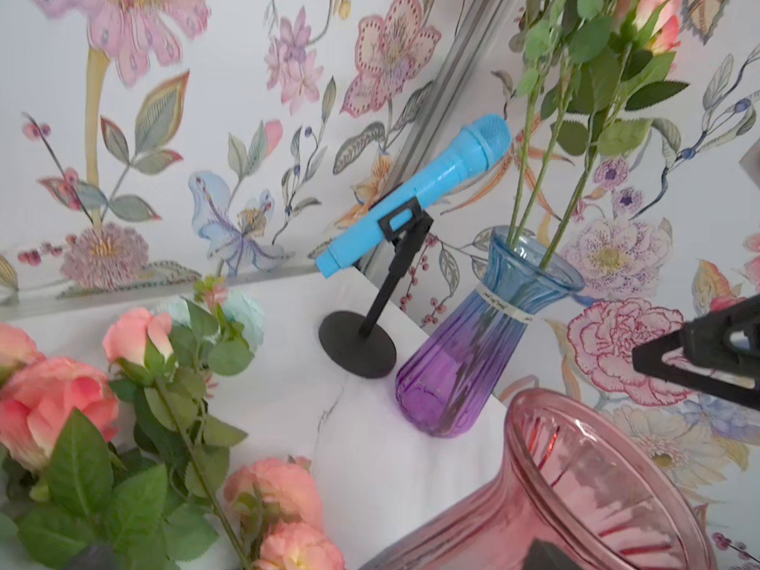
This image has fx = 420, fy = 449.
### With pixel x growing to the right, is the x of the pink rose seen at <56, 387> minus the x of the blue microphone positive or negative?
Negative.

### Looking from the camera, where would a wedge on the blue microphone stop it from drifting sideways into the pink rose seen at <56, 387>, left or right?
Left.

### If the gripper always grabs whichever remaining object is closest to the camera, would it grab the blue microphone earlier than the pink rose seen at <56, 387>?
No.

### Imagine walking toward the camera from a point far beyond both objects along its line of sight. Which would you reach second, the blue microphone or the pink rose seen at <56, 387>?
The pink rose.

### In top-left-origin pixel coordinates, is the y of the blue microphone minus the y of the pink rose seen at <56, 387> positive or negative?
Negative.

